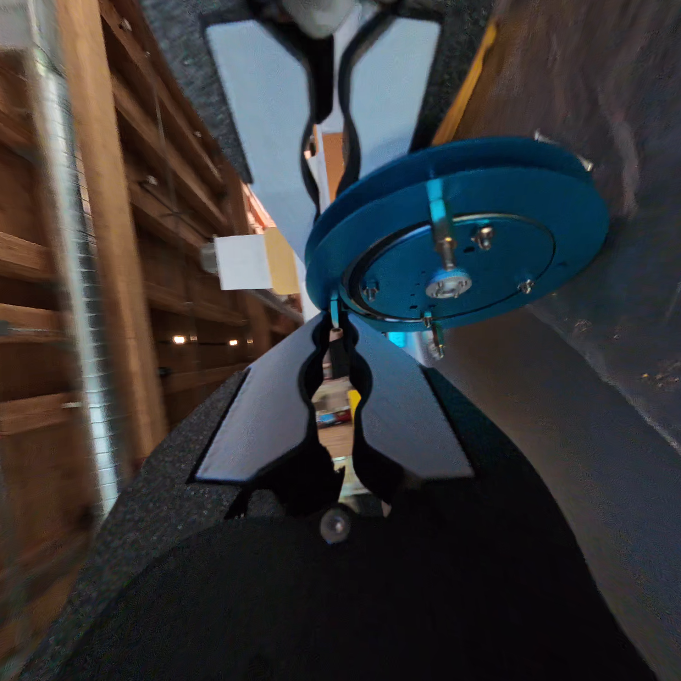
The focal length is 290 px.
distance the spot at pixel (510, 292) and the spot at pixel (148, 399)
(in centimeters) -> Roughly 337.3 cm
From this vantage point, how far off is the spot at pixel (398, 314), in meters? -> Roughly 0.158 m
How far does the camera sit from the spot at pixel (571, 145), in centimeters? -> Roughly 12.0 cm
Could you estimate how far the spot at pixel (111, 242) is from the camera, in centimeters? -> Roughly 268.4 cm
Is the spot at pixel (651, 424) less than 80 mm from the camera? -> No
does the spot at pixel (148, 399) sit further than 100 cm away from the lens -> Yes
